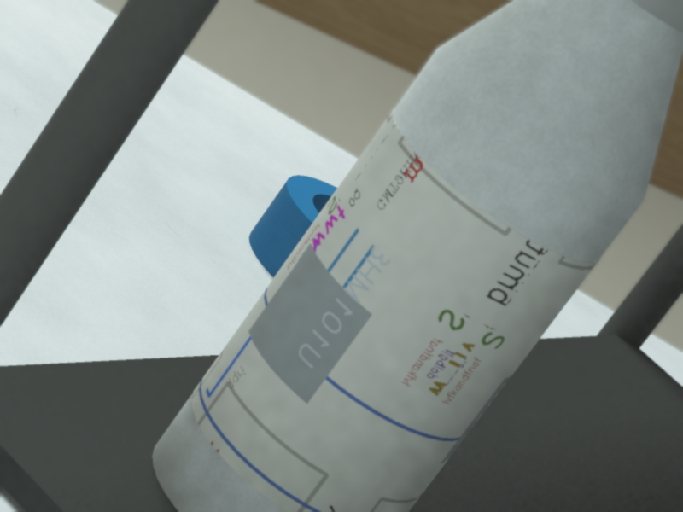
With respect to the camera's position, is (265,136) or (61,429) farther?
(265,136)

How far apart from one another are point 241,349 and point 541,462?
0.173 m

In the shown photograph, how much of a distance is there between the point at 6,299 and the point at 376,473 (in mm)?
79

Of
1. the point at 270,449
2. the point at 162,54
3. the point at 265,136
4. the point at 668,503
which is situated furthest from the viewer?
the point at 265,136

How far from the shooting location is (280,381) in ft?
1.485

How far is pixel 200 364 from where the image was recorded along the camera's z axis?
53.3 centimetres

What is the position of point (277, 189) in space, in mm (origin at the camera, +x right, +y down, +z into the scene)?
(-19, -20, 699)

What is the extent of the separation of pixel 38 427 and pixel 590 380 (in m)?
0.279

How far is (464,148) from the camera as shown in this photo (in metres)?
0.434

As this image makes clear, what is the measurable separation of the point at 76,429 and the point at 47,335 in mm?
51

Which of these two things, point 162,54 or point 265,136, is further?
point 265,136

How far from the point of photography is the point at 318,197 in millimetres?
653

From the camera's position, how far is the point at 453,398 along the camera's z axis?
1.481 feet

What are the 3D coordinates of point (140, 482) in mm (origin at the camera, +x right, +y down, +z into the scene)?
(-40, 45, 464)

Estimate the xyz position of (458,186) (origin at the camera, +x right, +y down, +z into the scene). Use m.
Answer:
(0.022, -0.013, 0.435)

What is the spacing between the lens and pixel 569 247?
441 millimetres

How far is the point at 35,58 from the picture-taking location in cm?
66.6

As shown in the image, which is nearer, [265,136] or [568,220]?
[568,220]

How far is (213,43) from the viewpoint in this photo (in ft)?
11.397

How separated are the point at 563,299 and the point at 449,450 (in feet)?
0.127

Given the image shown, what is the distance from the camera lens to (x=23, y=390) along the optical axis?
46.7cm

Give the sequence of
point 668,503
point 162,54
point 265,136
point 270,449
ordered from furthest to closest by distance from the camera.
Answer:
point 265,136 > point 668,503 > point 270,449 > point 162,54

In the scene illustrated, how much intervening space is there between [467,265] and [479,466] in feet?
0.513
